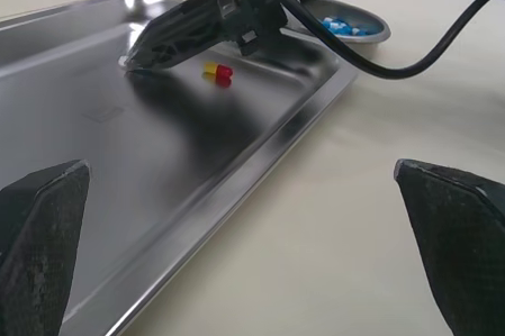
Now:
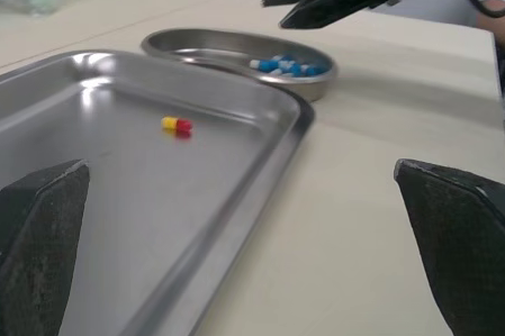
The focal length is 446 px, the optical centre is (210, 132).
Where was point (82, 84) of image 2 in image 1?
[130, 26]
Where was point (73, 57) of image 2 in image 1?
[124, 0]
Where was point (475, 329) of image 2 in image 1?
on the gripper
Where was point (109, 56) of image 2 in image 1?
[160, 2]
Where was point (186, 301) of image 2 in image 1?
[200, 216]
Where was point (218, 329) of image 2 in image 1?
[230, 251]
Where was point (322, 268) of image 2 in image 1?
[342, 212]
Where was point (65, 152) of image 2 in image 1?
[107, 84]
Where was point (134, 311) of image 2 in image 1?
[152, 226]
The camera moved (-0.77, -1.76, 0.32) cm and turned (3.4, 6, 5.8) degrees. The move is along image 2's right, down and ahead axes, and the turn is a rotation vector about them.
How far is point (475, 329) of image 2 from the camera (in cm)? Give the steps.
Same point in image 1: it moves with the camera, so can't triangulate
Depth by eye ≈ 7.4 cm
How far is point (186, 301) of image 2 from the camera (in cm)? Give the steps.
Same point in image 1: (200, 216)
Lens distortion: small
Corrected for the turn = (200, 216) rotated by (-3.4, -6, -5.8) degrees = (163, 247)
Parallax in y = 247 − 301 = -54 px
Pixels from centre = 247 − 132 = 115 px
Depth = (focal length × move down − pixels from centre × move ahead) ÷ parallax = (446 × (-1.76) − 115 × 0.32) ÷ (-54) = (-784.96 − 36.8) ÷ (-54) = -821.76 ÷ (-54) = 15.2 cm
